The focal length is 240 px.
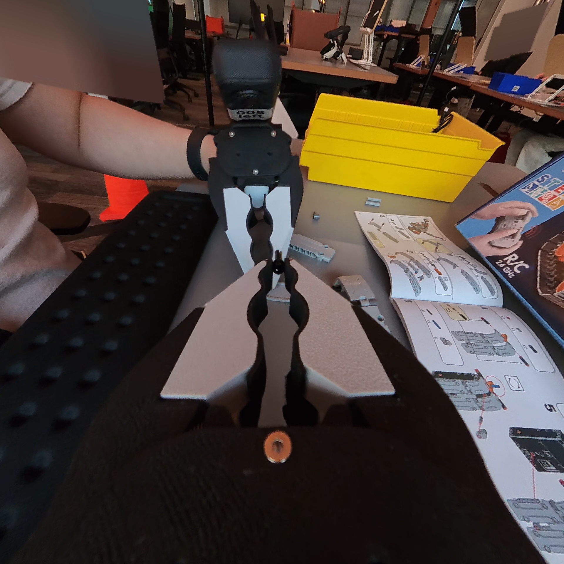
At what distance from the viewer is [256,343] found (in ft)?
0.260

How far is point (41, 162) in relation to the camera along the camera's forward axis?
187.0 cm

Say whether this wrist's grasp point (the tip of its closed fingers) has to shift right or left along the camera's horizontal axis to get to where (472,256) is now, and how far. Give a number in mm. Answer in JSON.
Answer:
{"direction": "right", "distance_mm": 256}

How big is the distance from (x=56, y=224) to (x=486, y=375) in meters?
0.636

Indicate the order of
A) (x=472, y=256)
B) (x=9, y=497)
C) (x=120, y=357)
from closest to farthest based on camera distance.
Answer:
(x=9, y=497), (x=120, y=357), (x=472, y=256)

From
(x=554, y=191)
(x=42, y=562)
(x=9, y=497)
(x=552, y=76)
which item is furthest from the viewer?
(x=552, y=76)

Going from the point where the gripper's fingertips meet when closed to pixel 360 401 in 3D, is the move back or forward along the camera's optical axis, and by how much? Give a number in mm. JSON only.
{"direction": "back", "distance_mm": 90}

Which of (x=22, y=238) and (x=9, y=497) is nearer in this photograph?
(x=9, y=497)

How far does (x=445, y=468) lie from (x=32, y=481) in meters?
0.180

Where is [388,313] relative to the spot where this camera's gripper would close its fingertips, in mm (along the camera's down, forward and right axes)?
(45, 85, 109)

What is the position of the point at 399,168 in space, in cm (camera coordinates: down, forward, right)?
(-18.9, 39.3, 19.5)

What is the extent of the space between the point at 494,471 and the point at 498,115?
2907 millimetres

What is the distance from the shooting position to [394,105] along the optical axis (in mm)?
488

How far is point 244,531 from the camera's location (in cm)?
4.0

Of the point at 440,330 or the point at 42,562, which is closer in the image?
the point at 42,562

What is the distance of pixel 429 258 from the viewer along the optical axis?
0.281 m

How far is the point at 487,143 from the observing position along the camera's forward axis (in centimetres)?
37.0

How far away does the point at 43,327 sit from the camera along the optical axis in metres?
0.171

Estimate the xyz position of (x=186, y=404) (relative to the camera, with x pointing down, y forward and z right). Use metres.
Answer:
(0.032, 0.062, -0.025)

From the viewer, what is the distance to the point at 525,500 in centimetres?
14.3

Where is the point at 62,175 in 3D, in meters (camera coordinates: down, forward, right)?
(-0.790, 1.760, -1.635)

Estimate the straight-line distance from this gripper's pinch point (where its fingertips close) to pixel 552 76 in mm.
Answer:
2748

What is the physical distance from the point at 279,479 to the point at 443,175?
0.488 m

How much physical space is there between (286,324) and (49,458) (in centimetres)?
16.5

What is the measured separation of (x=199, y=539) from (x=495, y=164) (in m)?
0.870

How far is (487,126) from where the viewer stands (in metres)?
2.362

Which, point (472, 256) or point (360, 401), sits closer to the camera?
point (360, 401)
